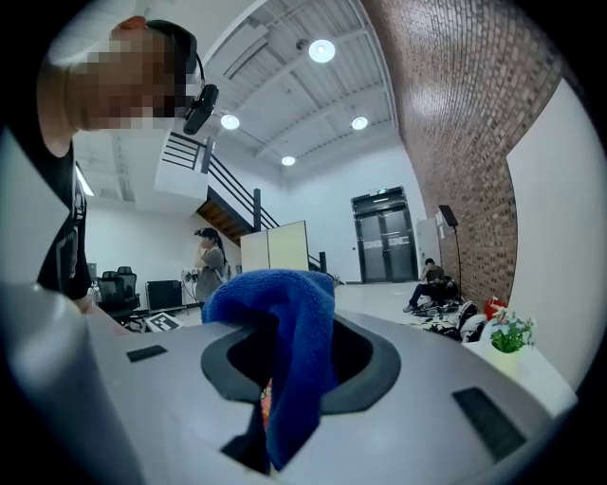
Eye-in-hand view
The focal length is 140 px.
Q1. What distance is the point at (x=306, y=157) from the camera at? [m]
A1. Roughly 6.28 meters.

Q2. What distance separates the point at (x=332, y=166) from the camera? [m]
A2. The camera is 5.58 meters from the point at (x=332, y=166).

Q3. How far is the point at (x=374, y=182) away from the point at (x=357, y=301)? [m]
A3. My estimate is 4.13 meters.

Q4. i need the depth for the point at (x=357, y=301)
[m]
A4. It's roughly 3.19 meters from the lens.

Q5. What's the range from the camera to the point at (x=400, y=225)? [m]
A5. About 4.31 meters.

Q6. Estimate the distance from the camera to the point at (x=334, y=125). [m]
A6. Close to 4.62 meters.

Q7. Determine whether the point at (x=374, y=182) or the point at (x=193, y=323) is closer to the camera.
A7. It looks like the point at (x=193, y=323) is nearer.

